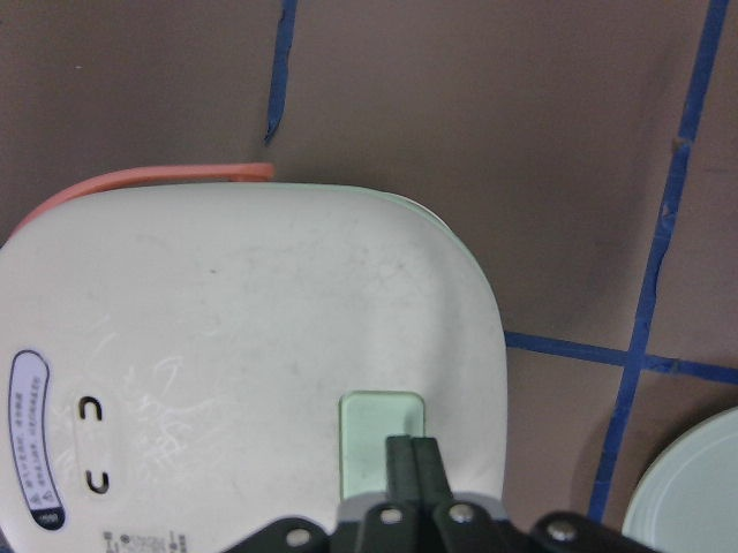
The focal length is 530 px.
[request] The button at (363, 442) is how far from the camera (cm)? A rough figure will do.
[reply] 16
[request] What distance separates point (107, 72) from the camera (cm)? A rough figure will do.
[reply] 34
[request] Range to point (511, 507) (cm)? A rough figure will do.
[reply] 36
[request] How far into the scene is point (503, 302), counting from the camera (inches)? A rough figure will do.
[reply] 13
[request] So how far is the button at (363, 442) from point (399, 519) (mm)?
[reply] 48
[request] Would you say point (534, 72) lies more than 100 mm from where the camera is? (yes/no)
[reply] Yes.
